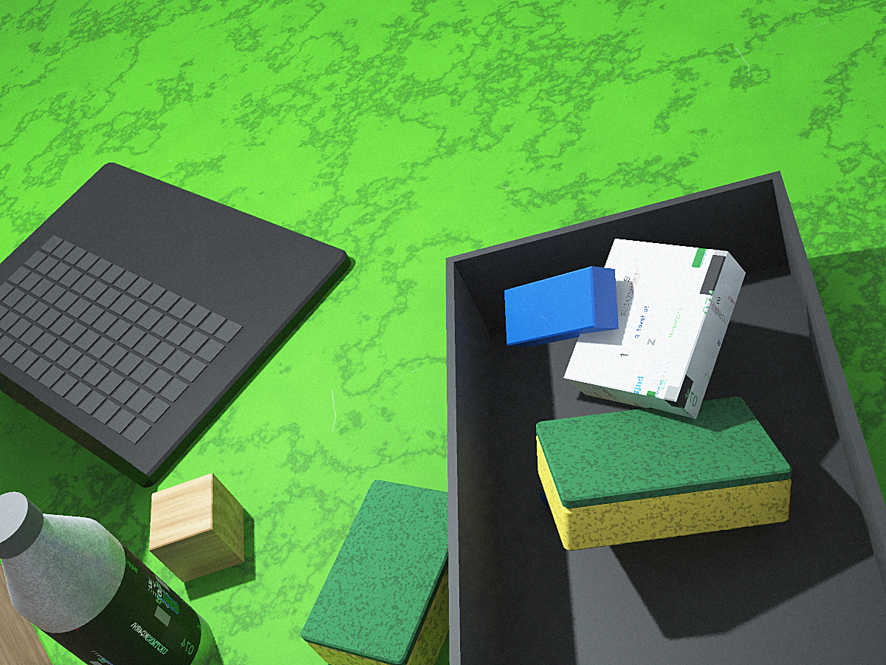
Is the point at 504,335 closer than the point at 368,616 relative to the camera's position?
No

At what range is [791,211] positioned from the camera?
61.3 centimetres

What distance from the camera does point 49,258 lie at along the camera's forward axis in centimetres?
94.9

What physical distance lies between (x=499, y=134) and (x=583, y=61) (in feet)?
0.30

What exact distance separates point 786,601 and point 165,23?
900mm

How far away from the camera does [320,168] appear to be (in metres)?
0.92

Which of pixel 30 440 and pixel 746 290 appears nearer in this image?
pixel 746 290

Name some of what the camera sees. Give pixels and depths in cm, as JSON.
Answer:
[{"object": "laptop", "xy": [149, 314], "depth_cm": 85.3}]

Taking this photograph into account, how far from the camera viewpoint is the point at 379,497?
25.11 inches

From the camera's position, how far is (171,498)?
68.4cm

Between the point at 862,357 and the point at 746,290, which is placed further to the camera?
the point at 746,290

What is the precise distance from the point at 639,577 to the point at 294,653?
0.20 m

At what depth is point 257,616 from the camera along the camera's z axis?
0.66 metres

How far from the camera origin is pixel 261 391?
776 mm

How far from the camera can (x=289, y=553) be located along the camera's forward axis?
679 mm

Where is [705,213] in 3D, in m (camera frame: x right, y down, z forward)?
(0.152, -0.069, 0.652)

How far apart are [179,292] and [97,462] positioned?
14.5 cm

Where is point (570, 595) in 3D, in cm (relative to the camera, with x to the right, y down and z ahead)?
(6.7, 13.8, 59.4)
